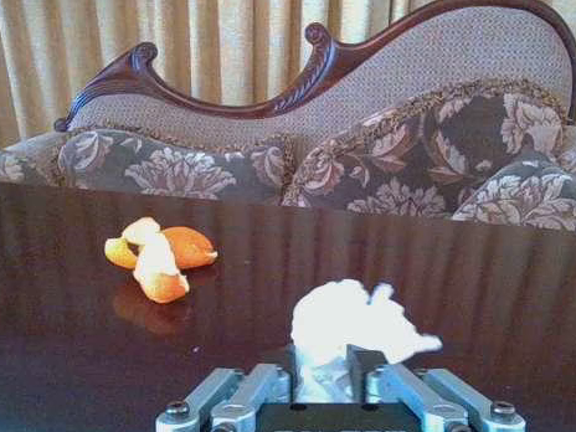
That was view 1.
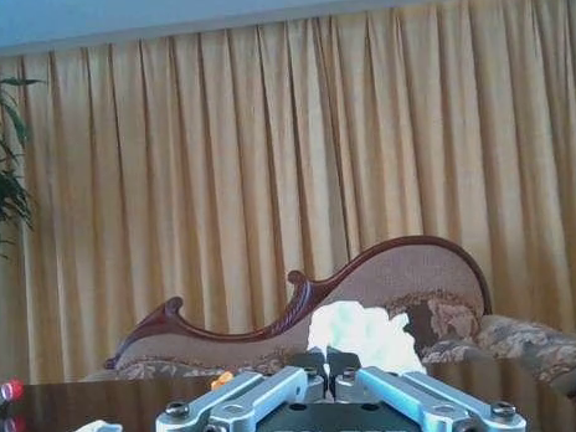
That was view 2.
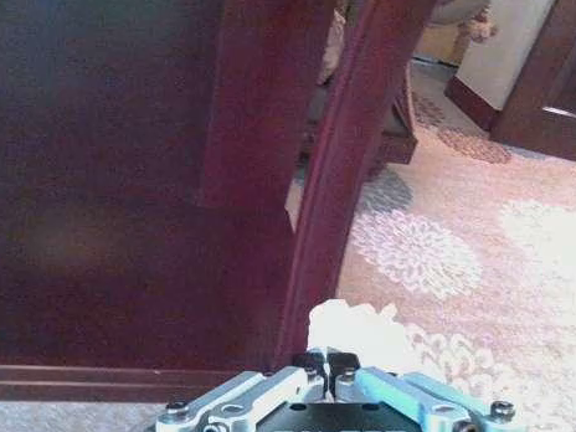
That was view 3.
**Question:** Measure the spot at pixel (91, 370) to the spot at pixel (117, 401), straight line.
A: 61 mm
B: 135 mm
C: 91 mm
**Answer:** A

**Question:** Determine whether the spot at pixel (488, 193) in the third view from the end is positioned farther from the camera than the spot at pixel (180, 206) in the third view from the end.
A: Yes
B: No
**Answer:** A

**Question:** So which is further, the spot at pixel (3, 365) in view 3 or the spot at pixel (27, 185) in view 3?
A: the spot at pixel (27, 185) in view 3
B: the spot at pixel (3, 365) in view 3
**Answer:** A

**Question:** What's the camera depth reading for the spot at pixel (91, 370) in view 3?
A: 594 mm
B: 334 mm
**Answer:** A

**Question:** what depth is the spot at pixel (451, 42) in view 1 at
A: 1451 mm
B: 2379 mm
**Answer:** A

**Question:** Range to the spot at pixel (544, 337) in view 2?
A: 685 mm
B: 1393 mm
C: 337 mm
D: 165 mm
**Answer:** B

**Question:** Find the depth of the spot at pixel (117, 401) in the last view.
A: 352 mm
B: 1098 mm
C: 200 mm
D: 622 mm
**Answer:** D

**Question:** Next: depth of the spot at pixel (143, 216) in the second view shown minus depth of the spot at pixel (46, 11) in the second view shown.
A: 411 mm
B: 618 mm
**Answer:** A

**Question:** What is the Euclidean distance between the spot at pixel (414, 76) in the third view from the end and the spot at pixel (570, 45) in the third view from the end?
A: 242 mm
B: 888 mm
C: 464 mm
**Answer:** C

